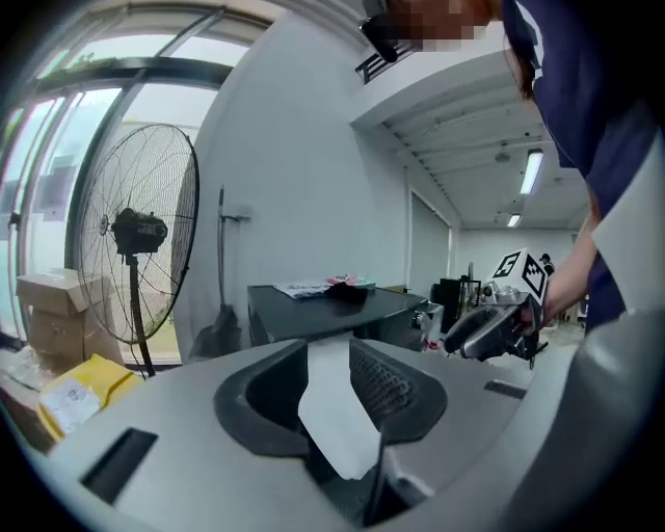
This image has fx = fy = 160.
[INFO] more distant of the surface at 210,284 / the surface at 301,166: surface at 301,166
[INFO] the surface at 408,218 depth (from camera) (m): 2.32
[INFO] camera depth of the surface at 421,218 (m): 3.00
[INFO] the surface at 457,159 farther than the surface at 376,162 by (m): 0.32
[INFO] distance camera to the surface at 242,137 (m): 0.78
